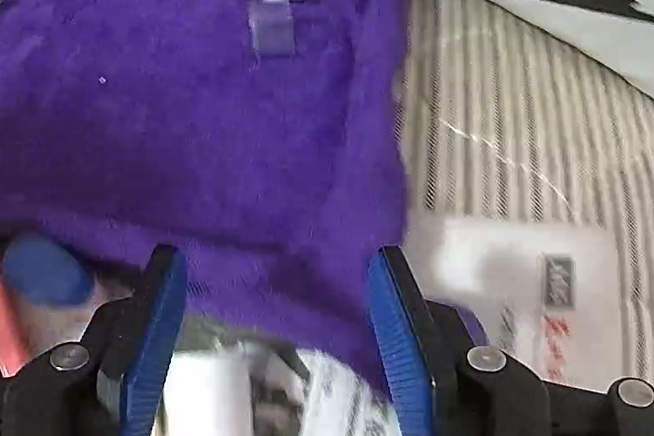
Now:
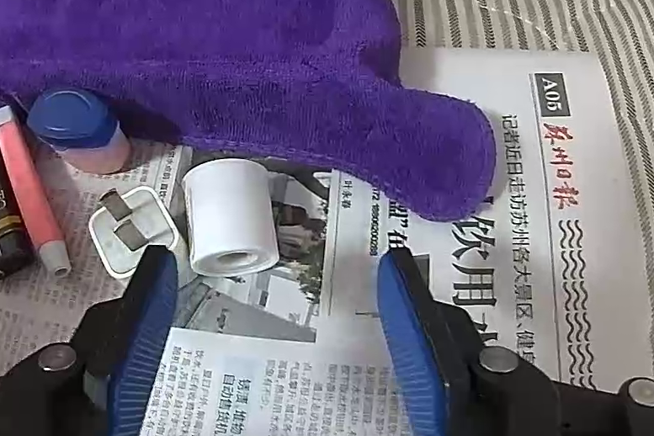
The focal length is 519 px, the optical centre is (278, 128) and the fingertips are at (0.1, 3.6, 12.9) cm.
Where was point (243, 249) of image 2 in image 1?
[219, 427]
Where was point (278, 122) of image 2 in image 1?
[265, 296]
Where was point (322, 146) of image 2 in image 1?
[309, 336]
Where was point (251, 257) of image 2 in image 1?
[226, 435]
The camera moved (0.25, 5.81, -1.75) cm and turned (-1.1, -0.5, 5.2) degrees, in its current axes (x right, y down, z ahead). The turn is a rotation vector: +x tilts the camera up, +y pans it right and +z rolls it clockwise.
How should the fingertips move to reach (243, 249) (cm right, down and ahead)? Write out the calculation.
Match in image 1: (219, 427)
Lens distortion: too large to triangulate
Depth ≈ 15.2 cm
Right of the camera = (x - centre x) * depth / focal length = (243 - 278) * 15.2 / 519 = -1.0 cm
Down from the camera = (y - centre y) * depth / focal length = (249 - 128) * 15.2 / 519 = 3.5 cm
From the fingertips = (right, down, depth) - fingertips = (-1.0, 3.5, 15.2) - (0.1, 3.6, 12.9) = (-1.1, -0.1, 2.3) cm
Between the fingers? no
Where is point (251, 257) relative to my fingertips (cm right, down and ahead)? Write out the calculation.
Match in image 1: (226, 435)
Lens distortion: too large to triangulate
Depth ≈ 16.4 cm
Right of the camera = (x - centre x) * depth / focal length = (251 - 278) * 16.4 / 519 = -0.9 cm
Down from the camera = (y - centre y) * depth / focal length = (257 - 128) * 16.4 / 519 = 4.1 cm
From the fingertips = (right, down, depth) - fingertips = (-0.9, 4.1, 16.4) - (0.1, 3.6, 12.9) = (-1.0, 0.5, 3.5) cm
Between the fingers? no
